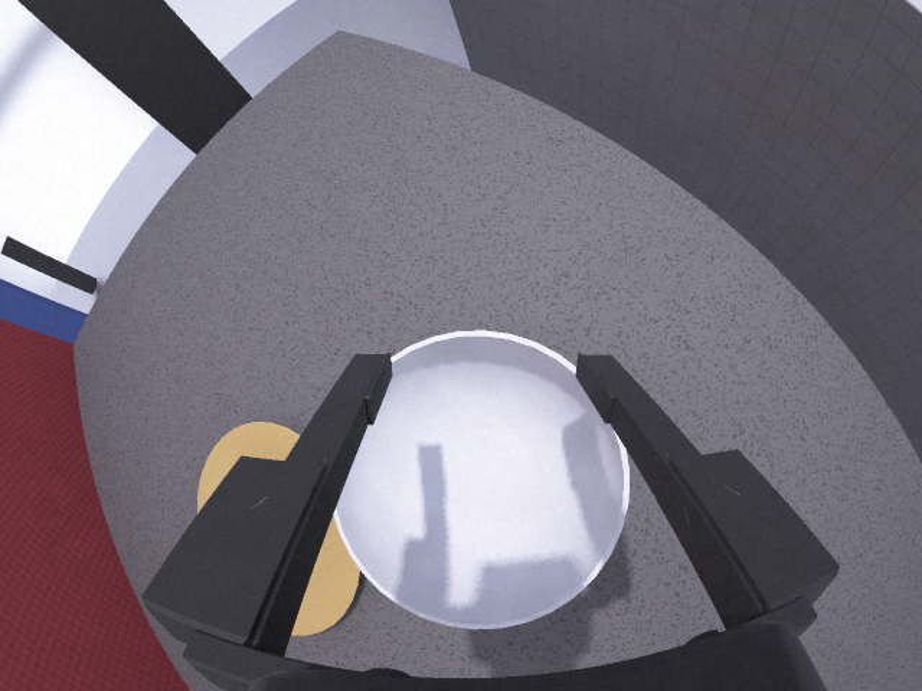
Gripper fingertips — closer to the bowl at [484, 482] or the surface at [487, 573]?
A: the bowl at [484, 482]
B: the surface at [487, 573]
A: the bowl at [484, 482]
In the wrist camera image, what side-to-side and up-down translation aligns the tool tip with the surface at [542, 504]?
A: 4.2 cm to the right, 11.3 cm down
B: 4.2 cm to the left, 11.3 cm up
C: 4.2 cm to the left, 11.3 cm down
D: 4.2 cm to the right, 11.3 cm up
A: 4.2 cm to the right, 11.3 cm down
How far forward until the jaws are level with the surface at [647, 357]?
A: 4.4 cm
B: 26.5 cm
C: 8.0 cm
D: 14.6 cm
C: 8.0 cm
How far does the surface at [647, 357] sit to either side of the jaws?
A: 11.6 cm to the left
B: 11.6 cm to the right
B: 11.6 cm to the right
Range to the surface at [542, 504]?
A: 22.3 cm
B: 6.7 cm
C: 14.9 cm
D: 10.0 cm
A: 22.3 cm
